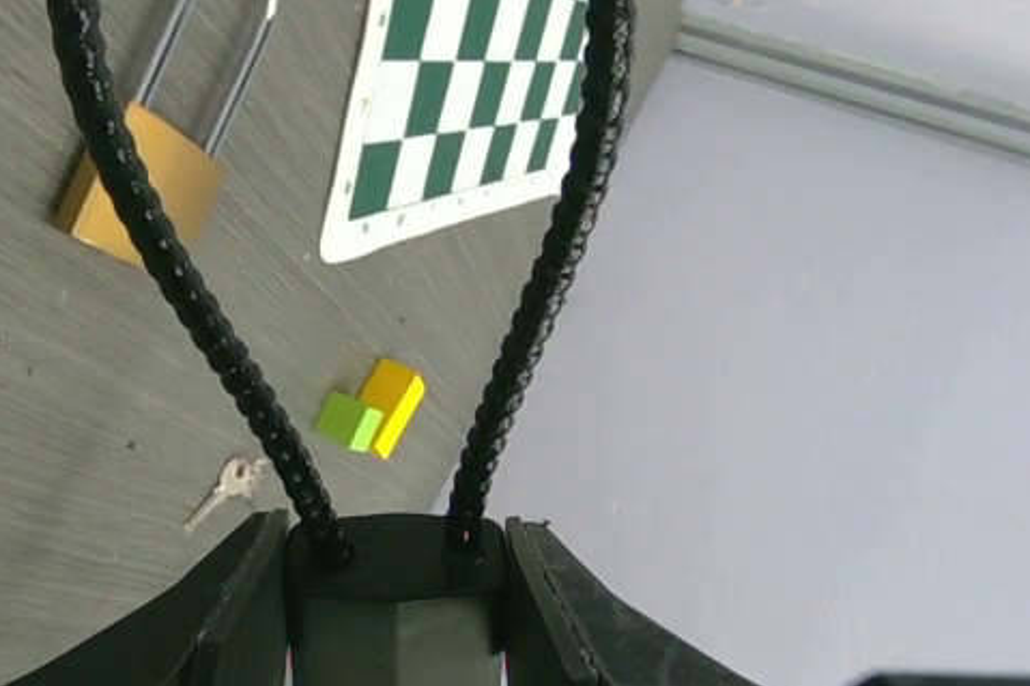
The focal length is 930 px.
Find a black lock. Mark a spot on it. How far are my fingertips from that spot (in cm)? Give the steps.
Where the fingertips would meet: pixel (386, 544), depth: about 14.9 cm
Black lock: pixel (390, 616), depth: about 12.2 cm
Forward = object depth - fingertip depth = 12.2 - 14.9 = -2.7 cm
Right of the fingertips: about 0.1 cm
Down from the fingertips: about 0.6 cm
Distance = sqrt(forward^2 + right^2 + down^2) = sqrt((-2.7)^2 + 0.1^2 + 0.6^2) = 2.8 cm
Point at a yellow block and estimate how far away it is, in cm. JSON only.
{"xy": [396, 386], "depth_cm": 54.2}
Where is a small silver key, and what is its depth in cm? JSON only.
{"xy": [237, 480], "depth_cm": 45.6}
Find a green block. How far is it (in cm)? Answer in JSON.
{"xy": [347, 418], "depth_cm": 50.6}
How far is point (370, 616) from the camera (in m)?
0.123
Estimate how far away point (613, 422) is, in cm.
79.8
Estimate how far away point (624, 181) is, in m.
0.844
